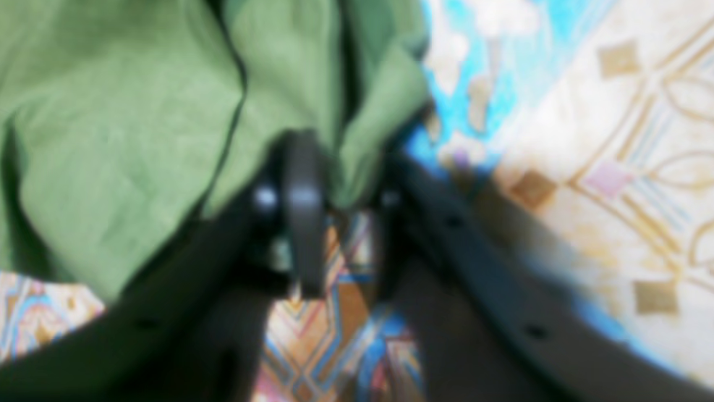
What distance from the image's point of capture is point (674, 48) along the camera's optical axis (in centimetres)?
8.1

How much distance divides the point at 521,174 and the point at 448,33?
40 mm

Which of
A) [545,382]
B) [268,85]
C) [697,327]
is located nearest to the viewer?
[545,382]

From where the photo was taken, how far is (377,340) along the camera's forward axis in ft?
0.398

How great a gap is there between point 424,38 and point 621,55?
0.043 meters

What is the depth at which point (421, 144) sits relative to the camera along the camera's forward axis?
10.0 centimetres

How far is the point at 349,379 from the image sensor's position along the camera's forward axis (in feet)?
0.417

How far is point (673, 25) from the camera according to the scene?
80 millimetres

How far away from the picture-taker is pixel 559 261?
0.095m

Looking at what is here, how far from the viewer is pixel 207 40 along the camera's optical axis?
131 mm

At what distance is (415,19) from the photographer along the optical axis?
101 mm

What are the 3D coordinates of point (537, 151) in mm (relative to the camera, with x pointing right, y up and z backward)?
(42, 12, -94)

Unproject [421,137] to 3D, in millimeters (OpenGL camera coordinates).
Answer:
(16, 16, -100)

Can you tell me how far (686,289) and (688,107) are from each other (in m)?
0.037

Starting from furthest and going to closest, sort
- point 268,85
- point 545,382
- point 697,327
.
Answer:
1. point 268,85
2. point 697,327
3. point 545,382

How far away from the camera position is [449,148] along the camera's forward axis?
0.103 metres

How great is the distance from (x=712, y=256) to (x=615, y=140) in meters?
0.029

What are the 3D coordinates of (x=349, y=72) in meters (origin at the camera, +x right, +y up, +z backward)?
(-0.002, 0.035, -0.107)

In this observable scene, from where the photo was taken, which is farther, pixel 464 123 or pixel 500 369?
pixel 464 123

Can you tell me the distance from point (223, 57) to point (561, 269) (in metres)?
0.118

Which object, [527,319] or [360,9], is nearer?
[527,319]

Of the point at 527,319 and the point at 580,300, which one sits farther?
the point at 580,300

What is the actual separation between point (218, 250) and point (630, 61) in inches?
3.65
